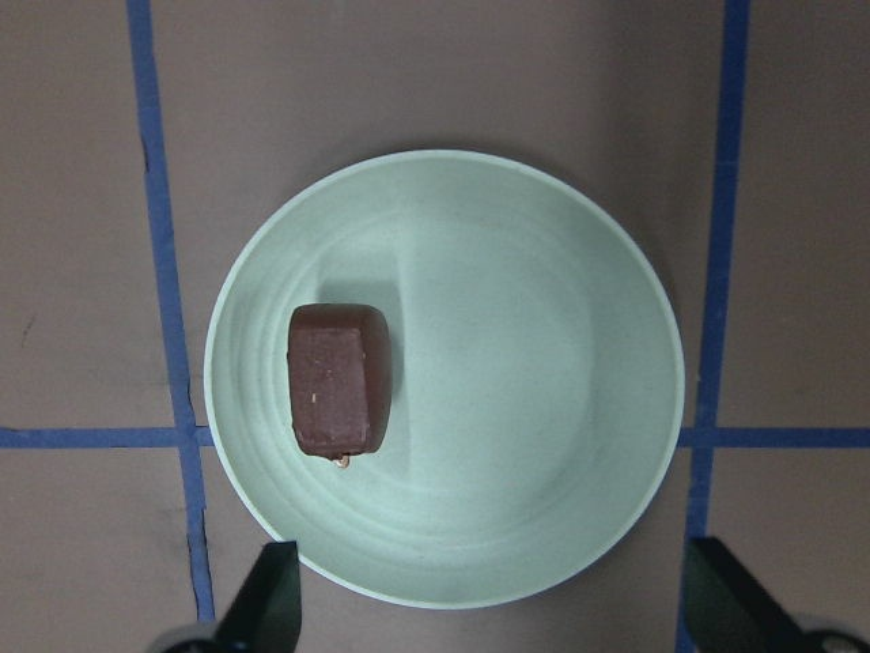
(1) How far ahead of the fingertips, in the direction they point, is the pale green plate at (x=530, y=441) in cm?
Solution: About 12.8 cm
(2) The pale green plate is to the right of the end effector, true? Answer yes or no.
Solution: Yes
